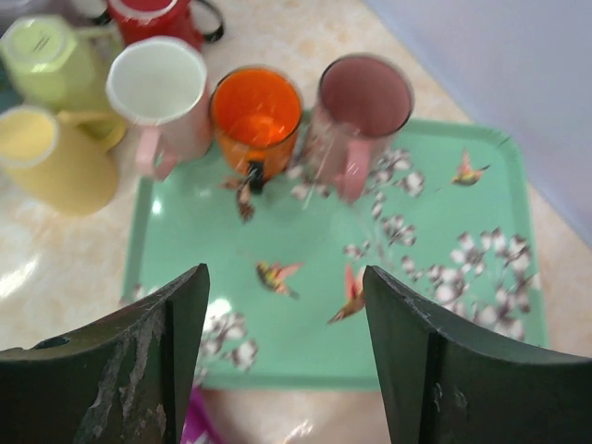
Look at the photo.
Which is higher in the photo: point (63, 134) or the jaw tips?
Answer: Point (63, 134)
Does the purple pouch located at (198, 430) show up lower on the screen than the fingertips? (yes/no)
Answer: Yes
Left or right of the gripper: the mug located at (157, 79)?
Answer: left
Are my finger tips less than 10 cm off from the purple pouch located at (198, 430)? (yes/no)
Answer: No
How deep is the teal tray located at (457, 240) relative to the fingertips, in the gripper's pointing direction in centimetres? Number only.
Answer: 17.6
